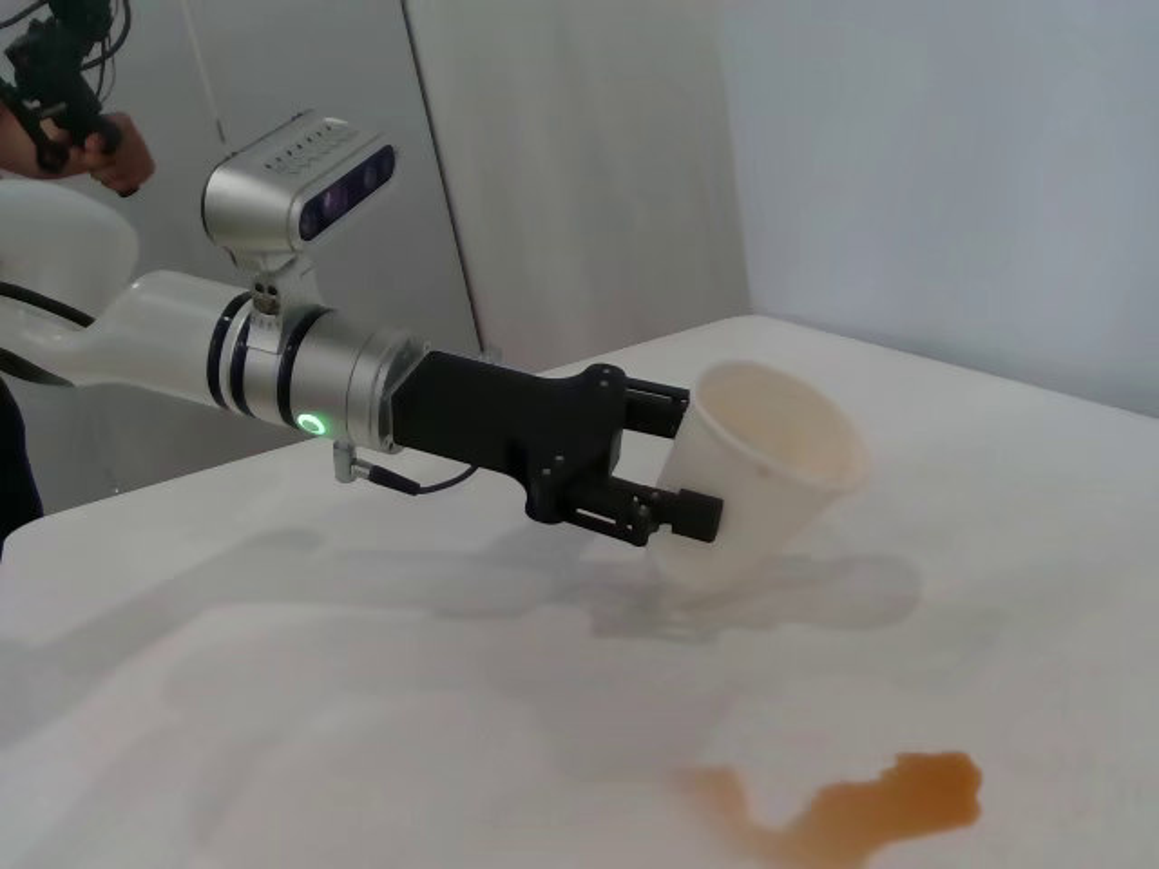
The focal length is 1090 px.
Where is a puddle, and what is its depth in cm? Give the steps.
Position in the image: (852, 804)
Edge pixels: (709, 822), (980, 804)
Span in the image = sqrt((980 - 709)**2 + (822 - 804)**2) = 272 px
True span ~ 8.2 cm
Depth = focal length * true span / span in the image = 1090 * 8.2 / 272 = 32.9 cm
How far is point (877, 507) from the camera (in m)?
0.540
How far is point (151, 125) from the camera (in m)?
1.546
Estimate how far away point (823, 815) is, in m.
0.343
